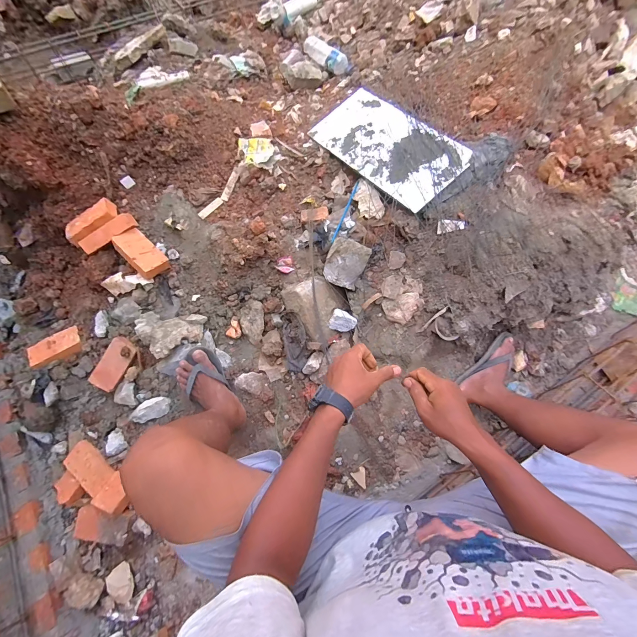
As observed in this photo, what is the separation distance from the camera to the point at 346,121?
1.029 m

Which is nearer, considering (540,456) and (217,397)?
(540,456)

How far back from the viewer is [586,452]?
0.554m

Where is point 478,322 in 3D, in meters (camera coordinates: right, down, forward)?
(0.442, 0.011, 0.838)

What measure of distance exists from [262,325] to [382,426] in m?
0.479

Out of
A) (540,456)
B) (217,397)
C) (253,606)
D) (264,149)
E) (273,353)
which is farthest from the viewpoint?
(264,149)

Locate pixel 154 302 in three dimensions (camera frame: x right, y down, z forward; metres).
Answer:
(-0.507, -0.050, 0.937)

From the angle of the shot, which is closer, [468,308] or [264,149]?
[468,308]

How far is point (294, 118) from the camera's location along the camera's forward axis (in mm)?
1159

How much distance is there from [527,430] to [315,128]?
110.5cm

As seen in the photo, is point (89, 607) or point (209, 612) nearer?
point (209, 612)

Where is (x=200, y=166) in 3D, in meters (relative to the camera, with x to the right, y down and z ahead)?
(-0.386, -0.496, 0.989)

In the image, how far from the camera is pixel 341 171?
3.269ft

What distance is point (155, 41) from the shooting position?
1.355 meters

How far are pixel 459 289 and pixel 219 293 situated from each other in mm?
690

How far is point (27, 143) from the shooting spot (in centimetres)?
89.3

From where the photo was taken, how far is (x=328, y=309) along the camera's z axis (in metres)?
0.925

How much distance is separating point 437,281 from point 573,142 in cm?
62.9

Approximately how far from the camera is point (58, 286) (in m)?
1.064

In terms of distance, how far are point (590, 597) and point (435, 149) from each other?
0.981m

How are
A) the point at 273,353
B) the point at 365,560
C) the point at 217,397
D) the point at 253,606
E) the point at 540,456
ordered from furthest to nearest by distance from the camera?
the point at 273,353, the point at 217,397, the point at 540,456, the point at 365,560, the point at 253,606

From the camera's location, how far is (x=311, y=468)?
40.8 cm

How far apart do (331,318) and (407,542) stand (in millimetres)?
602
